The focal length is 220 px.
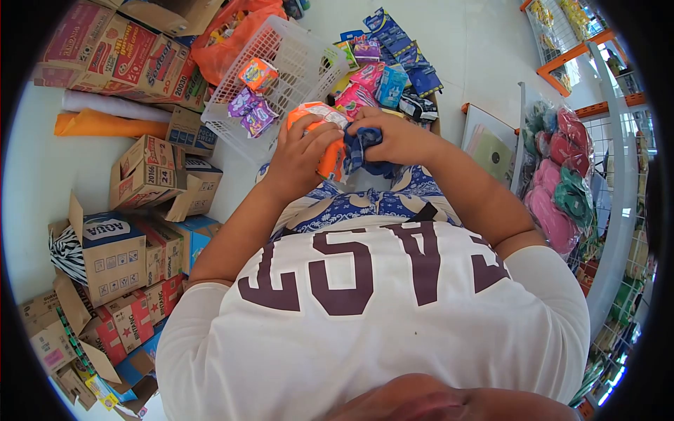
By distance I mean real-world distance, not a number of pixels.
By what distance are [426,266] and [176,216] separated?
3.473 feet

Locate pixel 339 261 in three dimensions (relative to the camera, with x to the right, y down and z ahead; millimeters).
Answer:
(5, 43, 175)

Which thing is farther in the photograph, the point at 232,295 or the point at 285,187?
the point at 285,187

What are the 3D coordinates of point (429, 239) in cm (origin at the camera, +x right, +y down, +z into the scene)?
(9.1, 2.9, 18.9)

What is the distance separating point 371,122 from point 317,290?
0.229 meters

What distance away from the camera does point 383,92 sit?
0.626 m

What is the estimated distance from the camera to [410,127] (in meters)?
0.254

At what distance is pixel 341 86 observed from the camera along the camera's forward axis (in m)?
0.714

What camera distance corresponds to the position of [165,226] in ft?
2.915

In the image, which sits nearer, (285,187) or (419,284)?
(419,284)

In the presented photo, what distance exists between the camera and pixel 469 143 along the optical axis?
0.870 m

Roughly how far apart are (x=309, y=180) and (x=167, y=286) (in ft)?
3.300

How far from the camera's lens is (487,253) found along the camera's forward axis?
16.2cm

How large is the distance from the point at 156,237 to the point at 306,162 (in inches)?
37.43

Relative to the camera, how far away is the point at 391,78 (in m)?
0.583

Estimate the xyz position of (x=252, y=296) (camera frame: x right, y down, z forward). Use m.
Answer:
(-0.072, 0.077, 0.170)

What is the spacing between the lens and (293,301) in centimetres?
15.9

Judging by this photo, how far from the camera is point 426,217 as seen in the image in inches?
12.59

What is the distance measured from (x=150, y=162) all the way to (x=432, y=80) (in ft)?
3.511

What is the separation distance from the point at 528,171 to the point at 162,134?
1.420 metres
